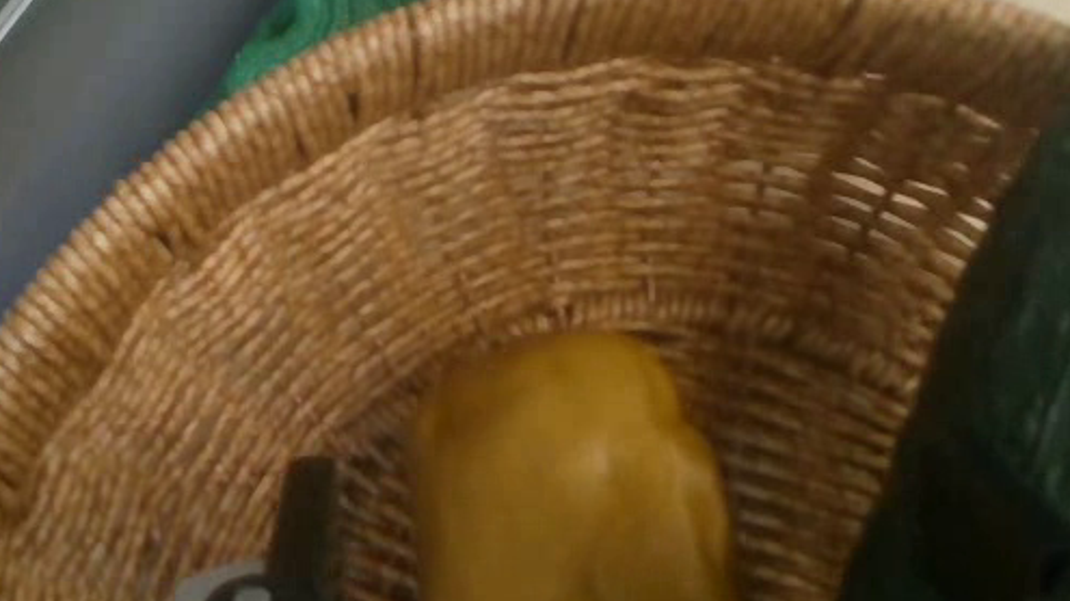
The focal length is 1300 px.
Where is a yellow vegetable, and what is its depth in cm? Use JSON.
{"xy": [571, 515], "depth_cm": 22.0}
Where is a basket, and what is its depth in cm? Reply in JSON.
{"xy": [731, 158], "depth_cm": 25.7}
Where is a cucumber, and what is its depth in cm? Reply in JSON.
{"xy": [1019, 314], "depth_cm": 19.7}
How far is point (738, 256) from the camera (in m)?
0.268
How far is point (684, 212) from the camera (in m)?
0.266
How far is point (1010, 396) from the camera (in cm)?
19.5
